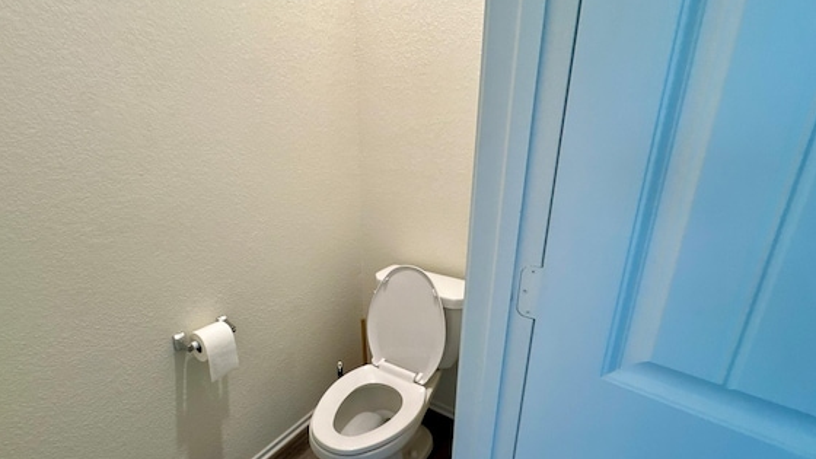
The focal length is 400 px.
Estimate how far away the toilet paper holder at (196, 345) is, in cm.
124.6
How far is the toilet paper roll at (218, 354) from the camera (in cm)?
126.1
